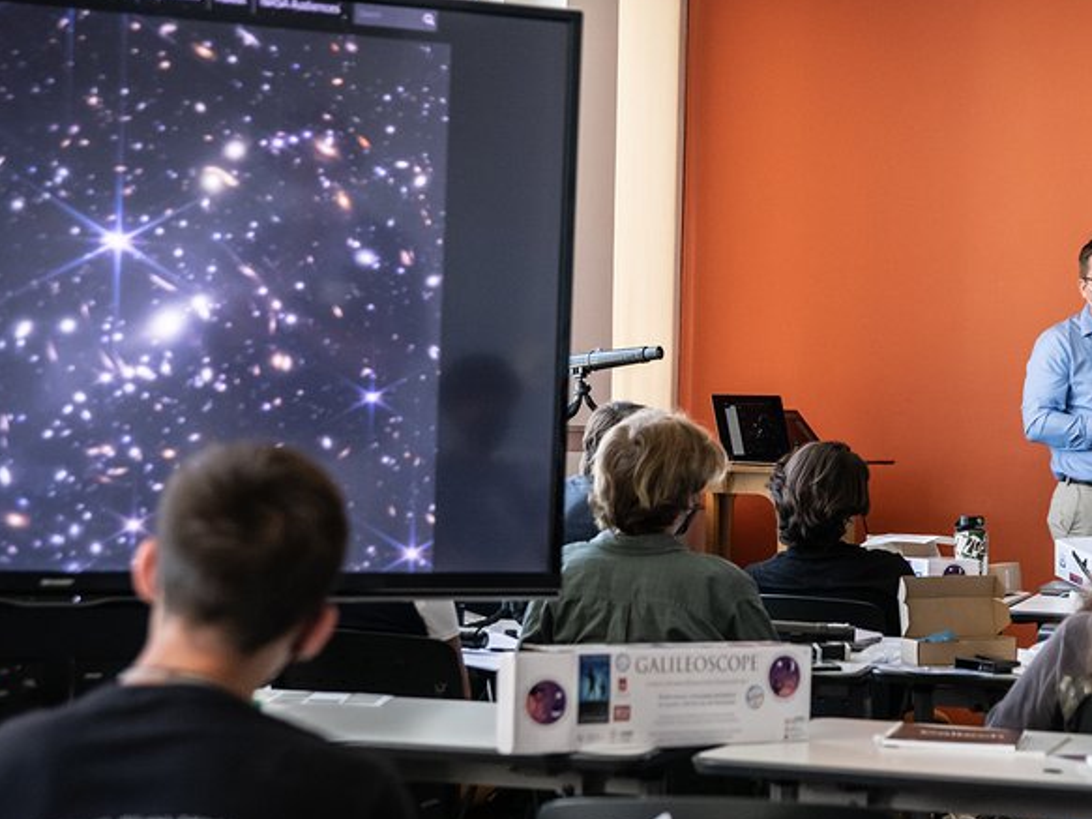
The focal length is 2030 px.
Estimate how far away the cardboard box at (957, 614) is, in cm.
478.1
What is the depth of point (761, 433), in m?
8.20
